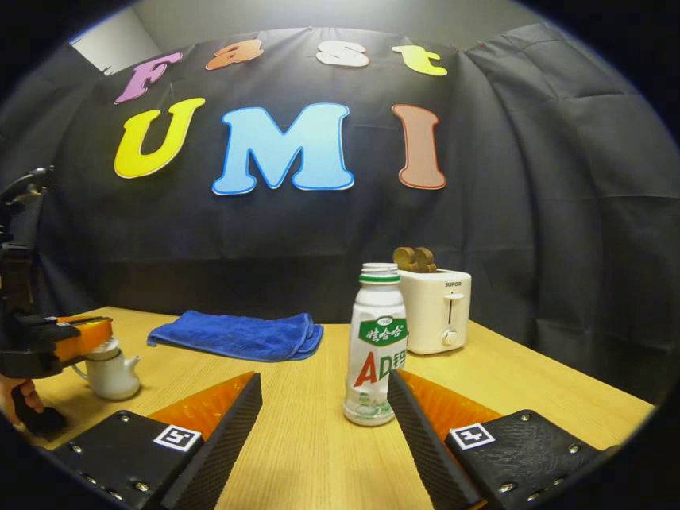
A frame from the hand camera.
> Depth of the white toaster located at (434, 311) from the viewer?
0.389 m
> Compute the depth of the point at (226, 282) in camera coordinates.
0.567 m
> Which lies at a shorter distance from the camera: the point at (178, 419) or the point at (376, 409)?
the point at (178, 419)
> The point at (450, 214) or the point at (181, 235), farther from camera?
the point at (450, 214)
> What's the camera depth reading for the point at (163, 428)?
0.054 m
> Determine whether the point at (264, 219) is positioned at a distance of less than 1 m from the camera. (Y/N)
Y
